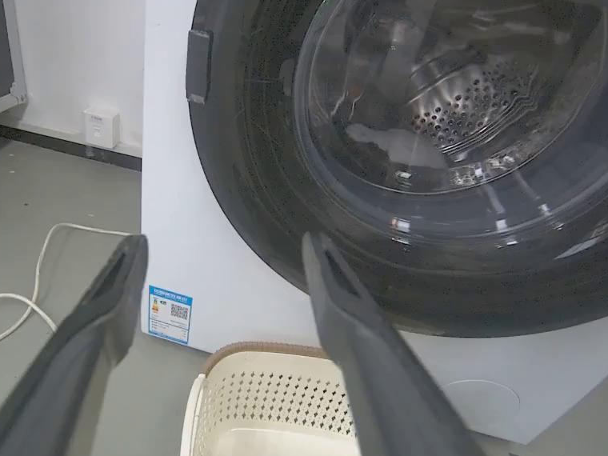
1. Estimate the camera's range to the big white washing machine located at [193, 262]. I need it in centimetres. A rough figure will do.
51
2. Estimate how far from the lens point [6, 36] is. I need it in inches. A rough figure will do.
33
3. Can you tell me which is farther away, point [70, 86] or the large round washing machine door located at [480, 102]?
point [70, 86]
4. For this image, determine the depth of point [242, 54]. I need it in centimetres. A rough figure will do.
34
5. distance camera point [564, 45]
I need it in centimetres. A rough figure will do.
36
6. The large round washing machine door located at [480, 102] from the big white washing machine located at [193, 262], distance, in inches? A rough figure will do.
15
